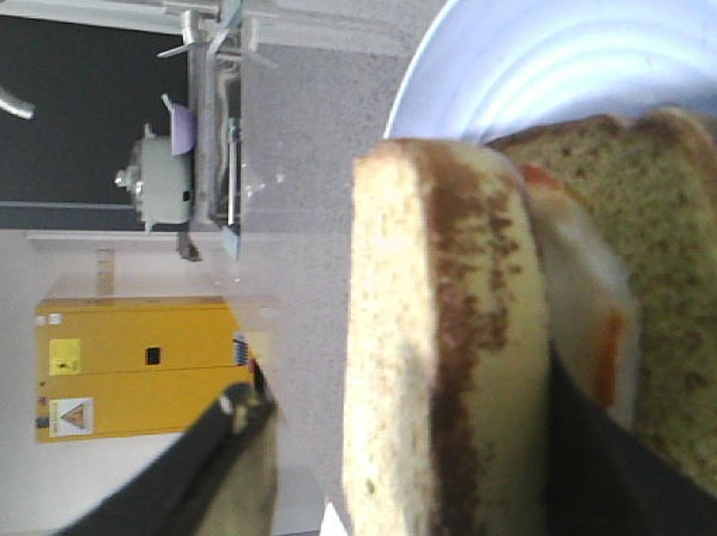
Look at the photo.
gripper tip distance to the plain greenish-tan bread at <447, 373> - 1in
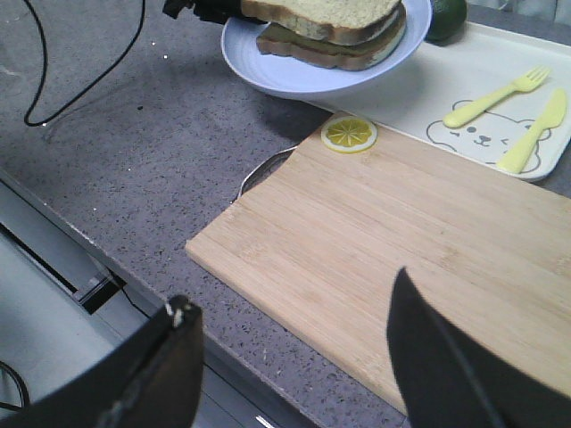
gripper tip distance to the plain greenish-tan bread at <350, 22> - 16in
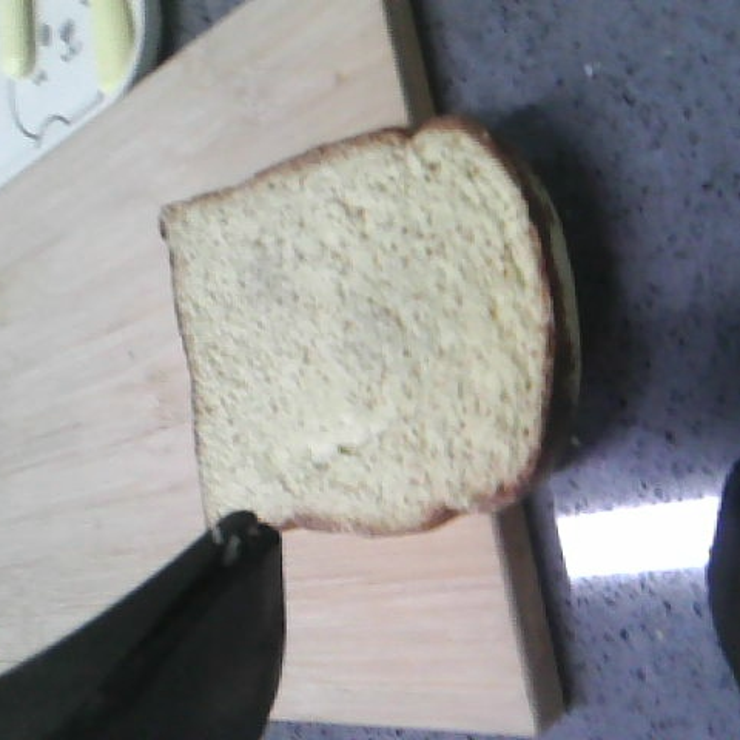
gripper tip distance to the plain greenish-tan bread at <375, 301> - 4in
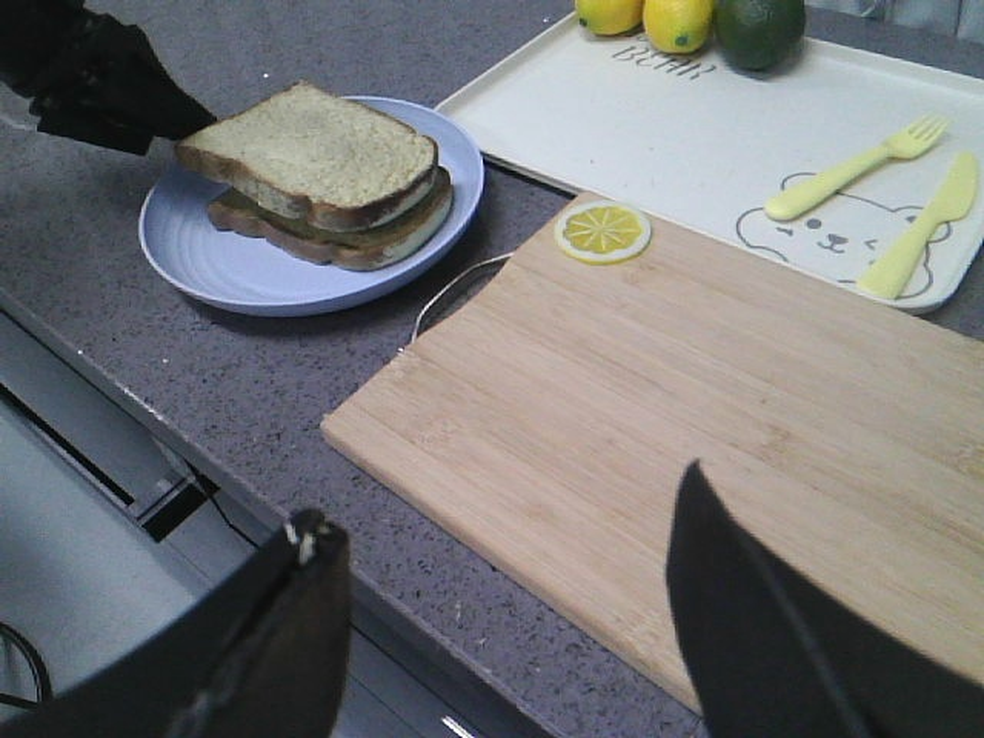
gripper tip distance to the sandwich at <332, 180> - 15in
